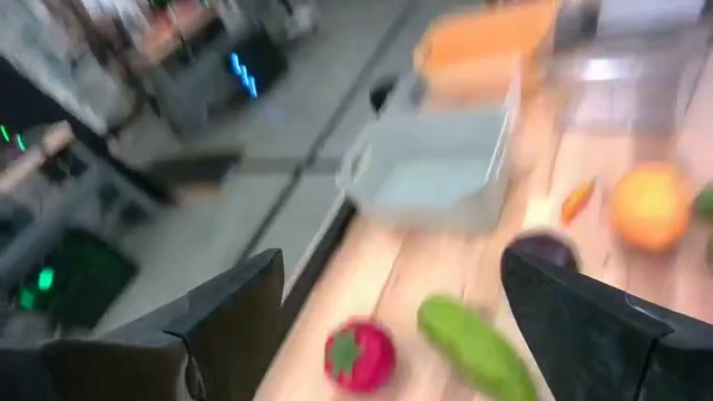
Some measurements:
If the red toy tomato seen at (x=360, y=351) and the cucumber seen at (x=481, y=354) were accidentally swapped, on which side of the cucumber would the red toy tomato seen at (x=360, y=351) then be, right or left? right
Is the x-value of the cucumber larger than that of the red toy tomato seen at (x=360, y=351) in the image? yes
